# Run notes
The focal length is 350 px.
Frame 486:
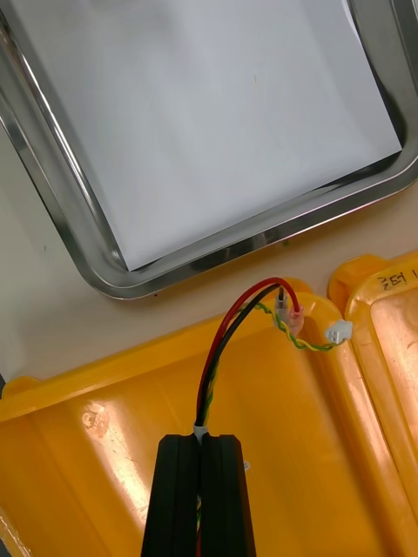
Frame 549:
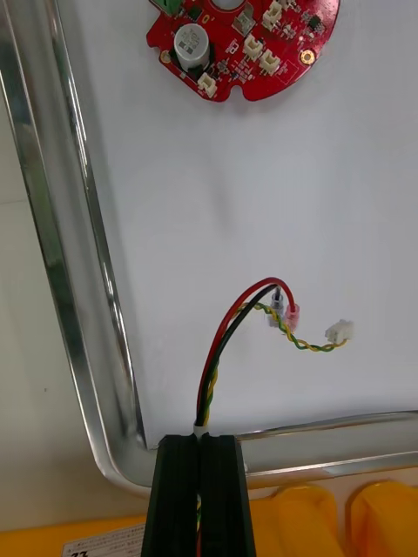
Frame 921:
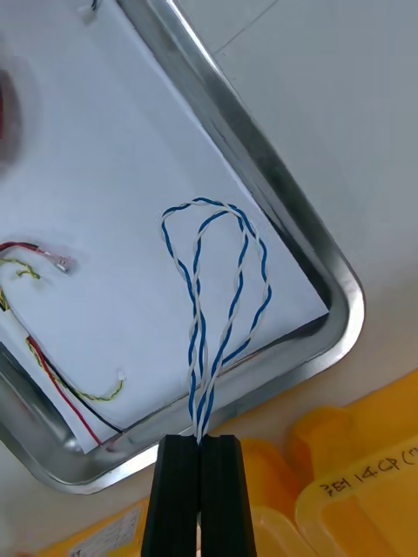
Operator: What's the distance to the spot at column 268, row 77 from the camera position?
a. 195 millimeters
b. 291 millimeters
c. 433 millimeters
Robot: a
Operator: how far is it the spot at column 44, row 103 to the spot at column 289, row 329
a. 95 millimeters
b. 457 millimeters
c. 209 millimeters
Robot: c
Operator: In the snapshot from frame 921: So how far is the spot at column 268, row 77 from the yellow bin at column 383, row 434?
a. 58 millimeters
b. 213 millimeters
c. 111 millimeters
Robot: b
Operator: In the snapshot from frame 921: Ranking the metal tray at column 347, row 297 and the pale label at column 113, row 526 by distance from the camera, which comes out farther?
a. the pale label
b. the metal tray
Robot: a
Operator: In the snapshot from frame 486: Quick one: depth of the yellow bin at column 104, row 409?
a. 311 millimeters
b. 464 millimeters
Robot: a
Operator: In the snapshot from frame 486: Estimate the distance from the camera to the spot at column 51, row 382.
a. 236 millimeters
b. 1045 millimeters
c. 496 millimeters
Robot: a
